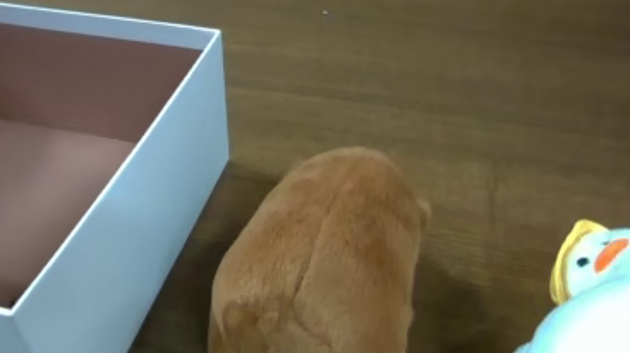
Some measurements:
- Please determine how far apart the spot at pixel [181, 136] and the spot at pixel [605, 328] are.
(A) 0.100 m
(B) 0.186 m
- (B)
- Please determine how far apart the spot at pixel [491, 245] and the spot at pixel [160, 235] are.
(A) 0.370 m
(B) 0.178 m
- (B)
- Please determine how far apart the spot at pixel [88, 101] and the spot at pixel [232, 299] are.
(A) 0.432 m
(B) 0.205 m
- (B)
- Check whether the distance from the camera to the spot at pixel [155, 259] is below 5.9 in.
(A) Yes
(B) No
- (B)
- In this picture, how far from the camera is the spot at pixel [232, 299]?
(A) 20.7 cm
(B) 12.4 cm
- (A)
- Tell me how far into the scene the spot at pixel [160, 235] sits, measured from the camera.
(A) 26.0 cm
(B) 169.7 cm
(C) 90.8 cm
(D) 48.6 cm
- (A)
